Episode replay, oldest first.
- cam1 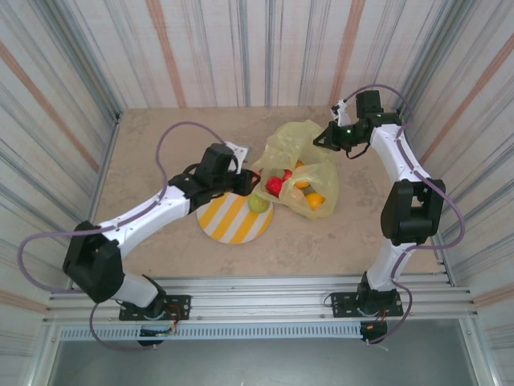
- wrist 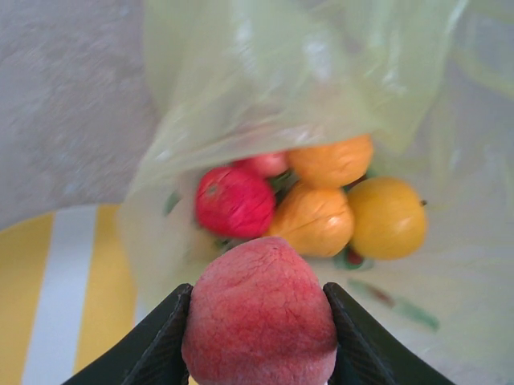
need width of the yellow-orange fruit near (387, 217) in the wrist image Roughly 6.0 cm.
